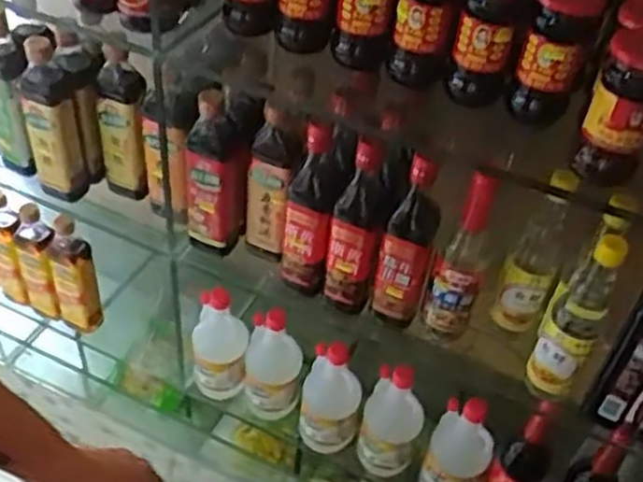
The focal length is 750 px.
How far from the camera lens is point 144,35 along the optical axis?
84.9 centimetres

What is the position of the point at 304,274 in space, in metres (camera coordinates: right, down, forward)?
(-0.023, 0.044, 0.997)

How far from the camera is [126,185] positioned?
1.127 m

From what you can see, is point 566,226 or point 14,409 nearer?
point 14,409

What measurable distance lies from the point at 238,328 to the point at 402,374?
0.279m

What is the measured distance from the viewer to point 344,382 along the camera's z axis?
1.112 meters

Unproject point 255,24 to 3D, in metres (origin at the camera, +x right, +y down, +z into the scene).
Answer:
(-0.077, -0.254, 0.875)

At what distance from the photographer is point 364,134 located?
84.0 centimetres

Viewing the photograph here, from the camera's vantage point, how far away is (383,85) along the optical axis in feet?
2.838

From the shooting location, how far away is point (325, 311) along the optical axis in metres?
1.088

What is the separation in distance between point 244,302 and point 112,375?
44.8cm

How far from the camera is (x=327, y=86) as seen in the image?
90.5cm

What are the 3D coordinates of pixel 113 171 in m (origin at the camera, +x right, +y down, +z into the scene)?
(-0.313, -0.105, 1.123)

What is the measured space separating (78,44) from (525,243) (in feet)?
2.162

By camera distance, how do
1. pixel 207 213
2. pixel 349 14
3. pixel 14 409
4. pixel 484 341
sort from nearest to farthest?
pixel 14 409, pixel 349 14, pixel 207 213, pixel 484 341

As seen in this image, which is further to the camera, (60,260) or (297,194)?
(60,260)

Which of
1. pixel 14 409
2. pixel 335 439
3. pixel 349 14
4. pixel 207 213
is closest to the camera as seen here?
pixel 14 409

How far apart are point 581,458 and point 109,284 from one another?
1.148 meters

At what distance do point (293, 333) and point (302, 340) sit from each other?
1.7 centimetres

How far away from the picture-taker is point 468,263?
88.2 cm

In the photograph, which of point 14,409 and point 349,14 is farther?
point 349,14

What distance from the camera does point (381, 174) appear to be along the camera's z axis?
0.882m

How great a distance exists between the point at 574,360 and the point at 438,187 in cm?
26.2
